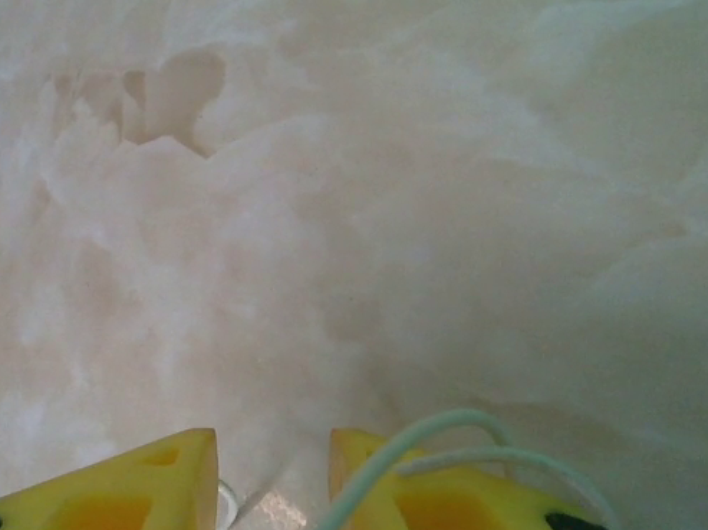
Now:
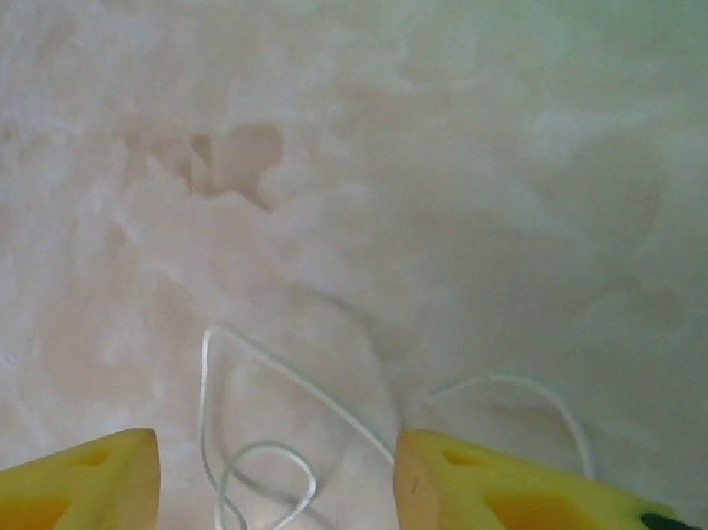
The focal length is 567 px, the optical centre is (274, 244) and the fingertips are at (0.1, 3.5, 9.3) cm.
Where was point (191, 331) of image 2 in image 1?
[115, 305]
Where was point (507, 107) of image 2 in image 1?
[499, 2]
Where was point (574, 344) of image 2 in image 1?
[588, 314]
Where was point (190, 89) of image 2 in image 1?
[124, 19]
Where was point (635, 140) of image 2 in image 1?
[676, 30]
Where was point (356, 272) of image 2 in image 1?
[306, 226]
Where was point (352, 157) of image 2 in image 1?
[305, 83]
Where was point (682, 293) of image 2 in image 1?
out of view
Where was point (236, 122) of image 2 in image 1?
[173, 52]
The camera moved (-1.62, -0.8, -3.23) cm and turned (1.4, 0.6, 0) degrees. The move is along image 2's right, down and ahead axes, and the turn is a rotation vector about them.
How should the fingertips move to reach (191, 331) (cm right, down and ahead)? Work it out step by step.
Same point in image 1: (115, 305)
Lens distortion: small
Without the rotation = (115, 305) rotated by (-1.4, -0.6, 0) degrees = (108, 319)
Disparity in x = 108 - 191 = -83 px
Pixels from centre = 108 - 274 = -166 px
Depth = (focal length * move right - pixels from centre * move ahead) / disparity = (567 * (-1.62) - (-166) * (-3.23)) / (-83) = (-918.54 - 536.18) / (-83) = -1454.72 / (-83) = 17.5 cm
Right of the camera = (x - centre x) * depth / focal length = (191 - 274) * 17.5 / 567 = -2.6 cm
Down from the camera = (y - centre y) * depth / focal length = (331 - 244) * 17.5 / 567 = 2.7 cm
From the fingertips = (right, down, depth) - fingertips = (-2.6, 2.7, 17.5) - (0.1, 3.5, 9.3) = (-2.7, -0.8, 8.2) cm
Between the fingers? no
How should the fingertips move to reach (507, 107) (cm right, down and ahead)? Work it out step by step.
Same point in image 1: (499, 2)
Lens distortion: small
Without the rotation = (499, 2) rotated by (-1.4, -0.6, 0) degrees = (490, 19)
Disparity in y = 19 - 107 = -88 px
Pixels from centre = 19 - 244 = -225 px
Depth = (focal length * move down - pixels from centre * move ahead) / disparity = (567 * (-0.8) - (-225) * (-3.23)) / (-88) = (-453.6 - 726.75) / (-88) = -1180.35 / (-88) = 13.4 cm
Right of the camera = (x - centre x) * depth / focal length = (507 - 274) * 13.4 / 567 = 5.5 cm
Down from the camera = (y - centre y) * depth / focal length = (107 - 244) * 13.4 / 567 = -3.2 cm
From the fingertips = (right, down, depth) - fingertips = (5.5, -3.2, 13.4) - (0.1, 3.5, 9.3) = (5.4, -6.7, 4.1) cm
Between the fingers? no
